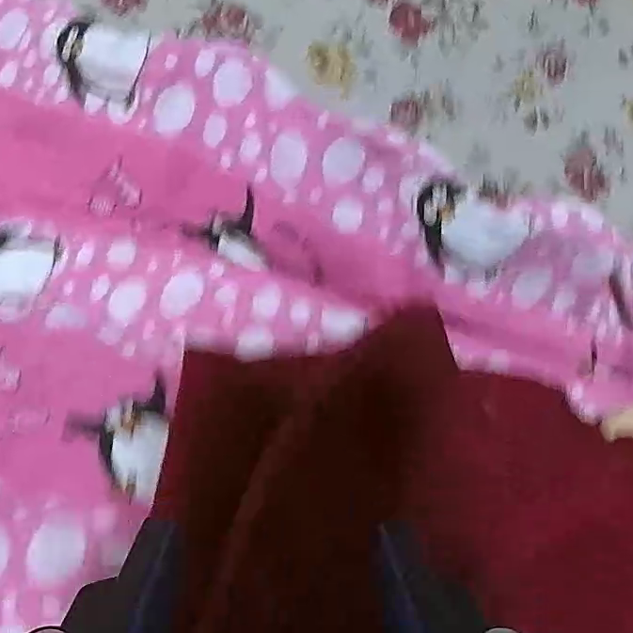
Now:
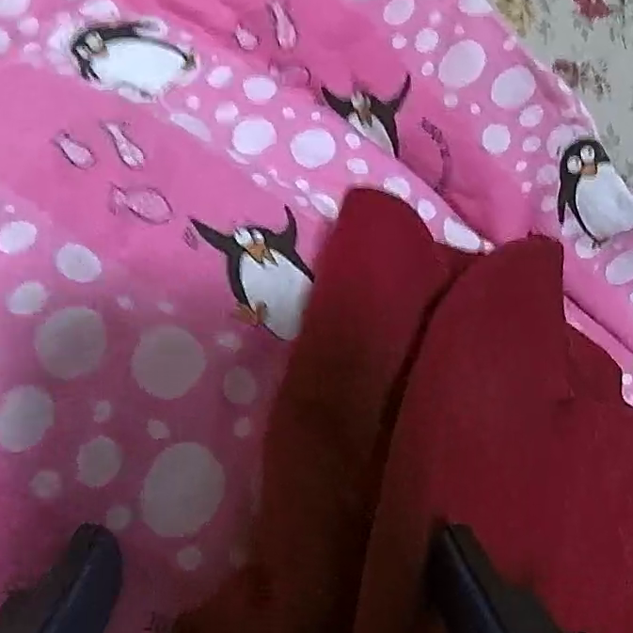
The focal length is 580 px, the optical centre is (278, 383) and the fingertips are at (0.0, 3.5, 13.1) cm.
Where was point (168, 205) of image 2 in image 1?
[44, 413]
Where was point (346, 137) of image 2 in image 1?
[210, 269]
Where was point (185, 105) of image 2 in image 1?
[62, 296]
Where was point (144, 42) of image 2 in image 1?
[13, 249]
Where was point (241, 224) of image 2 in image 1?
[113, 402]
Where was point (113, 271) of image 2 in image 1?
[5, 489]
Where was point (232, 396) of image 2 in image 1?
[110, 566]
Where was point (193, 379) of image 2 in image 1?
[77, 560]
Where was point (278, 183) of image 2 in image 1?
[147, 348]
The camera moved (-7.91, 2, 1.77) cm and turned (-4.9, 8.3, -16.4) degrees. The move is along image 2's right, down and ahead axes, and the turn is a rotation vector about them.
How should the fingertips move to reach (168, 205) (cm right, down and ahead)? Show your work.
Same point in image 1: (44, 413)
Lens distortion: large, but it has little effect on this depth
Corrected for the turn = (44, 413) rotated by (4.9, -8.3, 16.4) degrees = (-52, 279)
Disparity in x = -52 − 168 = -220 px
Pixels from centre = -52 − 278 = -330 px
Depth = (focal length × move right − pixels from centre × move ahead) ÷ disparity = (580 × (-7.91) − (-330) × 1.77) ÷ (-220) = (-4587.8 − (-584.1)) ÷ (-220) = -4003.7 ÷ (-220) = 18.2 cm
Right of the camera ≈ -3.6 cm
Down from the camera ≈ -5.8 cm
Offset = (right, down, depth) − fingertips = (-3.6, -5.8, 18.2) − (0.0, 3.5, 13.1) = (-3.6, -9.3, 5.1) cm
Would closing now pinch that exact spot? no
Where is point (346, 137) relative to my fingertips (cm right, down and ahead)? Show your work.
Same point in image 1: (210, 269)
Lens distortion: large, but it has little effect on this depth
Corrected for the turn = (210, 269) rotated by (4.9, -8.3, 16.4) degrees = (166, 186)
Disparity in x = 166 − 346 = -180 px
Pixels from centre = 166 − 278 = -112 px
Depth = (focal length × move right − pixels from centre × move ahead) ÷ disparity = (580 × (-7.91) − (-112) × 1.77) ÷ (-180) = (-4587.8 − (-198.24)) ÷ (-180) = -4389.56 ÷ (-180) = 24.4 cm
Right of the camera ≈ 3.1 cm
Down from the camera ≈ -11.1 cm
Offset = (right, down, depth) − fingertips = (3.1, -11.1, 24.4) − (0.0, 3.5, 13.1) = (3.1, -14.6, 11.3) cm
Would closing now pinch that exact spot? no
